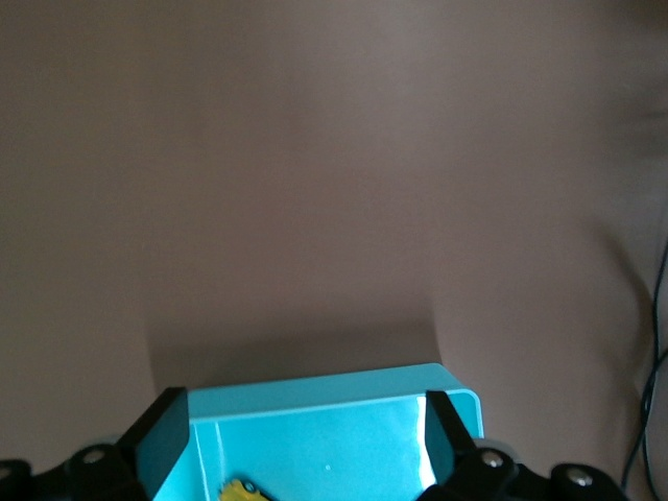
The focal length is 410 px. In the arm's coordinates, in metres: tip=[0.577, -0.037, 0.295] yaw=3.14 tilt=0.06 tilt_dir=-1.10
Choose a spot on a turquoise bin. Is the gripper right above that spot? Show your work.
Turquoise bin: pixel (339, 437)
Where the gripper would land: (331, 287)
Gap right in the image ~ 0.006 m
Gap up in the image ~ -0.179 m
Image right, in the arm's axes = (cos(yaw), sin(yaw)) = (cos(3.14), sin(3.14)) = (-1.000, 0.002)
Image up, in the arm's axes = (-sin(yaw), cos(yaw)) = (-0.002, -1.000)
Move = gap right * image right + gap up * image up = 0.006 * (-1.000, 0.002) + (-0.179) * (-0.002, -1.000) = (-0.006, 0.179) m
New position = tip + move = (0.577, -0.037) + (-0.006, 0.179) = (0.571, 0.142) m
Distance to move = sqrt((-0.006)**2 + 0.179**2) = 0.179 m
Lined up (within 0.02 m)? 0.179 >= 0.02, so no
